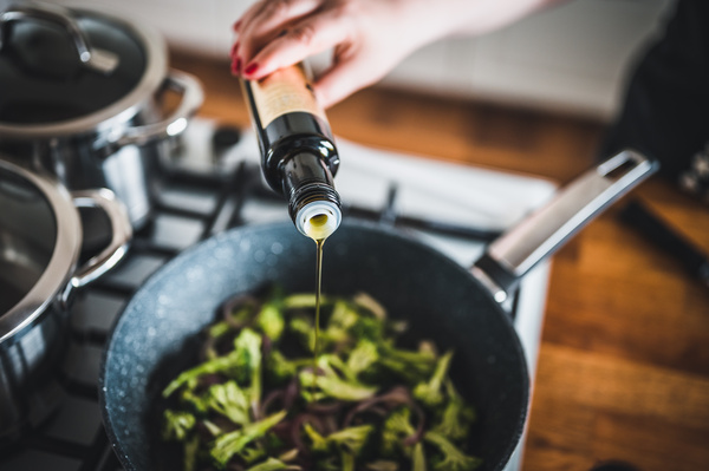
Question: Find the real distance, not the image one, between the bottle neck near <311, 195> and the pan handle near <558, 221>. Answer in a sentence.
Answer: The direct distance between the bottle neck near <311, 195> and the pan handle near <558, 221> works out to 233 millimeters.

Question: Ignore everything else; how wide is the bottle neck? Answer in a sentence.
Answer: To fit around the bottle neck, the fingers should spread 28 millimeters.

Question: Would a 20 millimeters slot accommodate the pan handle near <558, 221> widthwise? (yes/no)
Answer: No.

